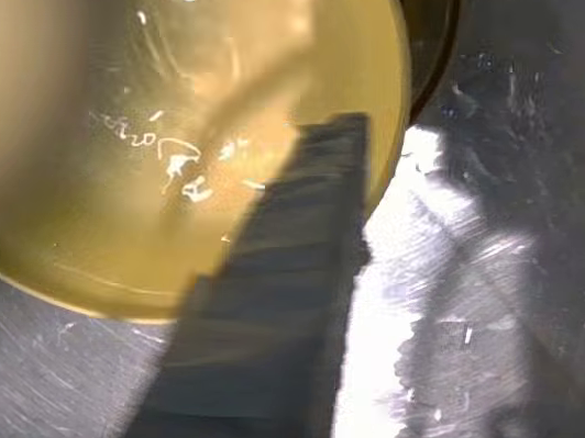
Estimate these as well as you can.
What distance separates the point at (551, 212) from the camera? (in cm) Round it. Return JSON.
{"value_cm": 22}
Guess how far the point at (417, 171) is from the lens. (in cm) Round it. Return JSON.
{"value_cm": 22}
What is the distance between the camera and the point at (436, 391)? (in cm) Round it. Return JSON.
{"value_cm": 25}
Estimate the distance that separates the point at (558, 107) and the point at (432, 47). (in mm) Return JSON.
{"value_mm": 42}
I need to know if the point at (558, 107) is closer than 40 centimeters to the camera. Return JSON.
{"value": true}
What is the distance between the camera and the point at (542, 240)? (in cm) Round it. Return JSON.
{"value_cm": 22}
